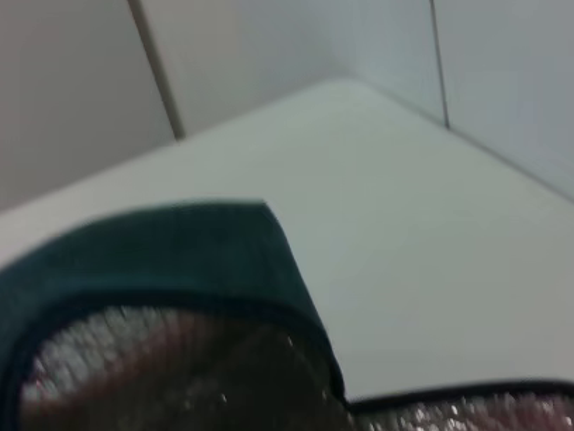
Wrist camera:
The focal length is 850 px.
1. What depth does the camera see point (342, 51) at in cm? Format: JSON
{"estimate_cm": 69.1}
2. What is the Euclidean distance between point (342, 51) and point (376, 24) in cm? Format: JSON
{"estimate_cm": 7.2}
3. I wonder if point (472, 380) is further away from the camera than point (559, 233). Format: JSON
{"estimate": false}
4. Taking point (435, 209) as the reference, how far behind it is point (376, 24) in depth in cm? Format: JSON
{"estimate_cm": 8.6}
5. Report the depth value at point (201, 186). In cm, please. Format: JSON
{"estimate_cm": 62.0}
